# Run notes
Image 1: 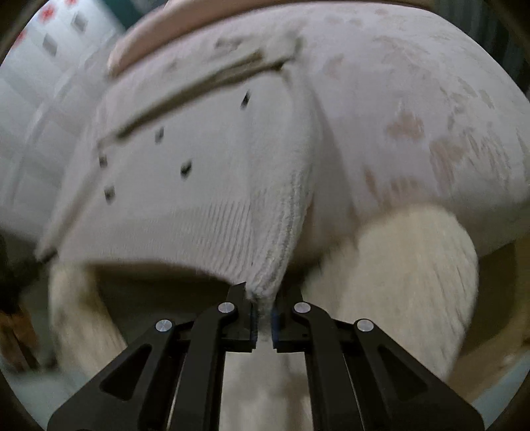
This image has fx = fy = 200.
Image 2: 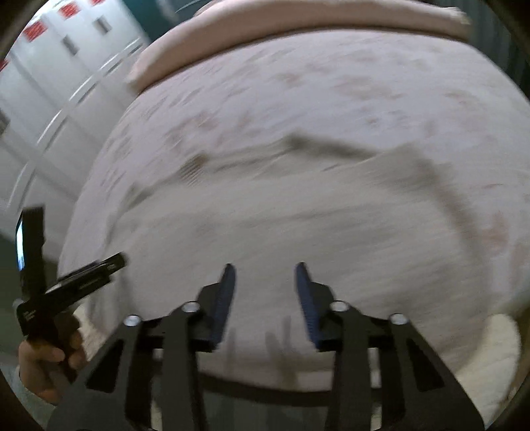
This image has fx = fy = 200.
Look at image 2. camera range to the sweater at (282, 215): 195 millimeters
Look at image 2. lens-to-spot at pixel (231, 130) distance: 322 millimeters
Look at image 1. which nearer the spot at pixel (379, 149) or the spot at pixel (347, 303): the spot at pixel (347, 303)
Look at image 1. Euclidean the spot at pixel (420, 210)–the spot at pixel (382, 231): 48 millimeters
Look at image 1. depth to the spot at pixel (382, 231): 161 millimeters
